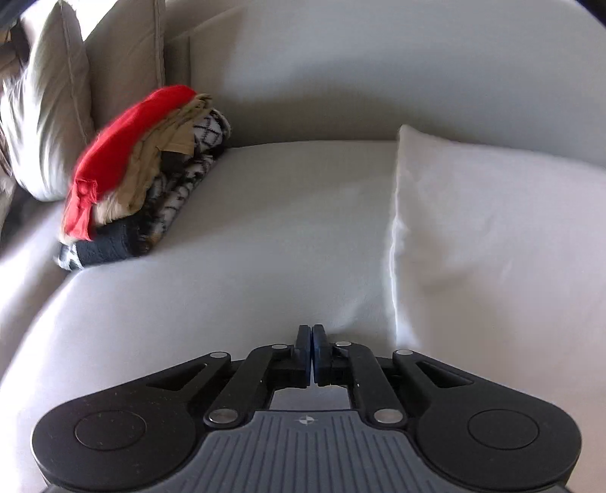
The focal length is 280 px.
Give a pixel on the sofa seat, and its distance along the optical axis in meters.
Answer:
(265, 235), 0.227 meters

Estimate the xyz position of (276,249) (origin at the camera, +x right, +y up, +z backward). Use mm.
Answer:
(-23, 13, -212)

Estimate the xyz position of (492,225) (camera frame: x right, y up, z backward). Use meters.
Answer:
(0.140, 0.032, -0.180)

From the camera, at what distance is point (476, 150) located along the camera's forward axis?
0.828ft

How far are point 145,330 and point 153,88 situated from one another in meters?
0.480

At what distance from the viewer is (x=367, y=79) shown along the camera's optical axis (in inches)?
12.07

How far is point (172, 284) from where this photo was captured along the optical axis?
21.1 cm

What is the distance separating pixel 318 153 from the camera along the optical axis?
0.313 meters

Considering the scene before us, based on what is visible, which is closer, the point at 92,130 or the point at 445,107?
the point at 445,107

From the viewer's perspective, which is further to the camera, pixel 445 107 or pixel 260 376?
pixel 445 107

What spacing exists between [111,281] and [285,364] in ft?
0.786

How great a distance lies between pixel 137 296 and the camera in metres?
0.210

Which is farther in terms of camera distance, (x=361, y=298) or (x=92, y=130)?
(x=92, y=130)

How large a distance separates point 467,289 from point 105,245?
1.133ft

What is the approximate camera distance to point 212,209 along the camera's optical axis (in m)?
0.279

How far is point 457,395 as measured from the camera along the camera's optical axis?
0.063 meters

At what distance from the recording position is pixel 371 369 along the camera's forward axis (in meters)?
0.085

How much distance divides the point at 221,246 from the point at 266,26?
37.7cm
